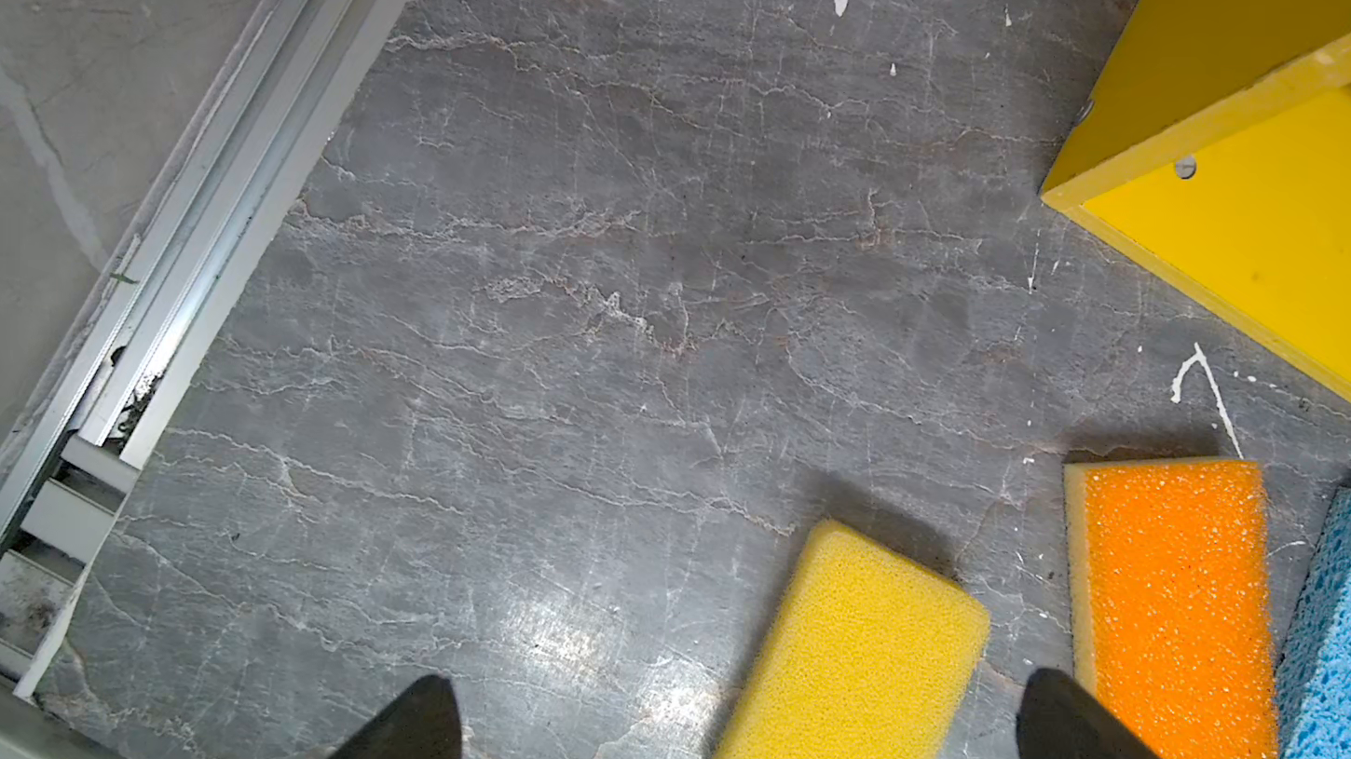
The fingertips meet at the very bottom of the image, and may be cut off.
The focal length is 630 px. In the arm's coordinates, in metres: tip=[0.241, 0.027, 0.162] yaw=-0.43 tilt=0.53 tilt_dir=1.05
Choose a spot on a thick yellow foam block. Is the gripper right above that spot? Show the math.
Thick yellow foam block: at (877, 637)
Spot straight below the gripper: (714, 524)
Offset right in the image: about 0.059 m
Offset up in the image: about -0.036 m
Image right, in the arm's axes = (cos(yaw), sin(yaw)) = (cos(-0.43), sin(-0.43)) = (0.909, -0.417)
Image up, in the arm's axes = (-sin(yaw), cos(yaw)) = (0.417, 0.909)
Move = offset right * image right + offset up * image up = 0.059 * (0.909, -0.417) + (-0.036) * (0.417, 0.909) = (0.039, -0.057) m
Target = tip + move = (0.241, 0.027) + (0.039, -0.057) = (0.280, -0.030) m
Length of the move = sqrt(0.039^2 + (-0.057)^2) = 0.069 m
Lined up (within 0.02 m)? 0.069 >= 0.02, so no
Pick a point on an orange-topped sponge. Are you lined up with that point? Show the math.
Orange-topped sponge: at (1163, 521)
Spot straight below the gripper: (714, 524)
Offset right in the image: about 0.172 m
Offset up in the image: about 0.002 m
Image right, in the arm's axes = (cos(yaw), sin(yaw)) = (cos(-0.43), sin(-0.43)) = (0.909, -0.417)
Image up, in the arm's axes = (-sin(yaw), cos(yaw)) = (0.417, 0.909)
Move = offset right * image right + offset up * image up = 0.172 * (0.909, -0.417) + 0.002 * (0.417, 0.909) = (0.157, -0.070) m
Target = tip + move = (0.241, 0.027) + (0.157, -0.070) = (0.398, -0.043) m
Length of the move = sqrt(0.157^2 + (-0.070)^2) = 0.172 m
Lined up (within 0.02 m)? 0.172 >= 0.02, so no
